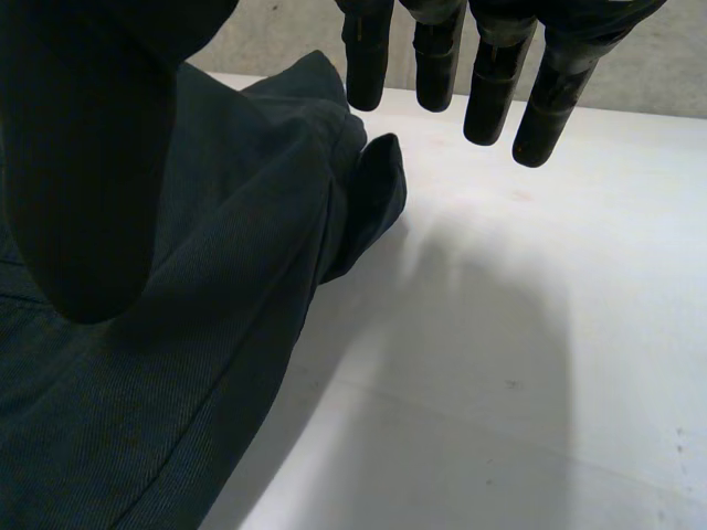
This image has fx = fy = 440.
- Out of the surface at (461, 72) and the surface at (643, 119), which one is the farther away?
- the surface at (461, 72)
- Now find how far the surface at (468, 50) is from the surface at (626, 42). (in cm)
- about 18.1 centimetres
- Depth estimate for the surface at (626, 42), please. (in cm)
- about 50.4 centimetres
